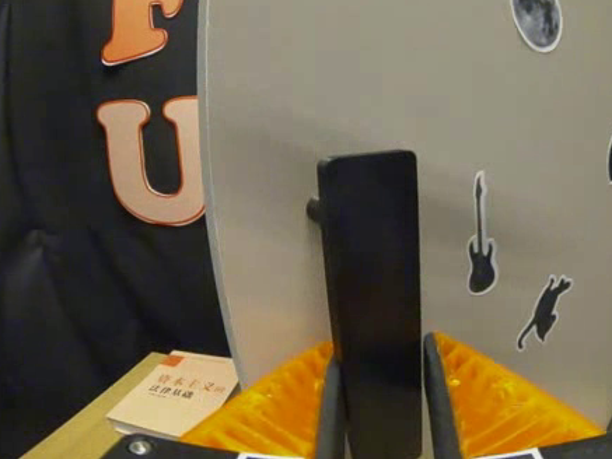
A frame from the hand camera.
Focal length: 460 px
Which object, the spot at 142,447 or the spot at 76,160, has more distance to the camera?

Given the spot at 142,447 and the spot at 76,160, the farther one from the lens is the spot at 76,160.

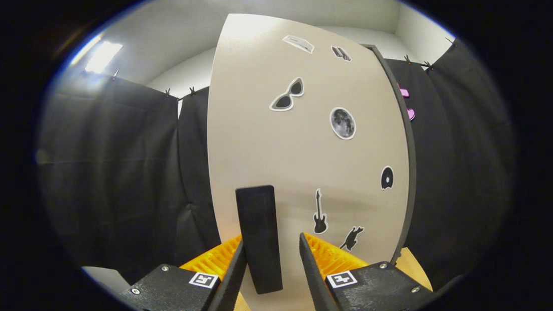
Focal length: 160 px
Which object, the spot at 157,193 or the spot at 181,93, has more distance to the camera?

Given the spot at 157,193 and the spot at 181,93, the farther one from the lens is the spot at 181,93.

